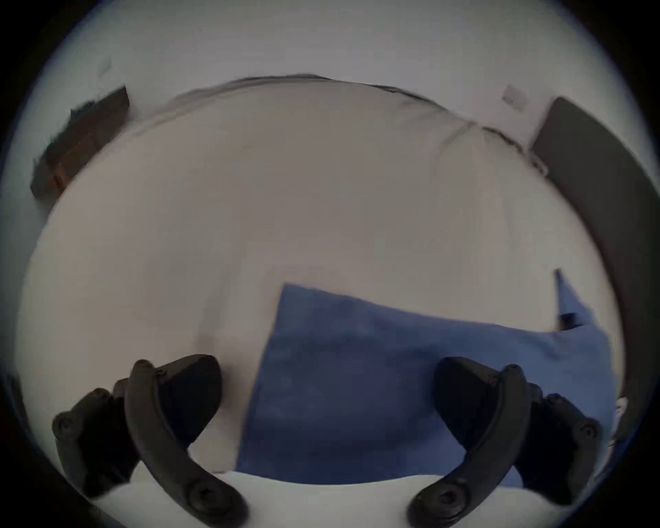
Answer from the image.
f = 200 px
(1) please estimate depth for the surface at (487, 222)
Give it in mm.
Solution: 140 millimetres.
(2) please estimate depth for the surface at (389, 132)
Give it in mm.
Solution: 211 millimetres.
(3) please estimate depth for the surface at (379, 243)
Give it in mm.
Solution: 112 millimetres.
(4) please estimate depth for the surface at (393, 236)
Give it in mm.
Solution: 116 millimetres.
